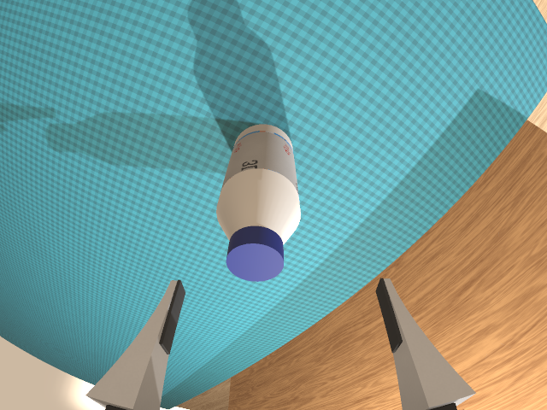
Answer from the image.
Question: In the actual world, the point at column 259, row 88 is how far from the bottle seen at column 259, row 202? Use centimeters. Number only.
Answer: 11.0

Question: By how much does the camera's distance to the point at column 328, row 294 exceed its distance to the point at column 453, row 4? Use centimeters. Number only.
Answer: 21.7

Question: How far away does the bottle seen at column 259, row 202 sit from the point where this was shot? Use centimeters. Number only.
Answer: 15.3

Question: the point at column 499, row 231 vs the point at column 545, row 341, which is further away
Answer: point at column 499, row 231

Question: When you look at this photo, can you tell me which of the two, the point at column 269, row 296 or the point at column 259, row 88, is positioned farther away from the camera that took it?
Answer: point at column 269, row 296

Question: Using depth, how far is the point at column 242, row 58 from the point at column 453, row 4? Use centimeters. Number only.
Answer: 18.5

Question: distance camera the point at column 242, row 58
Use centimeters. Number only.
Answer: 19.8

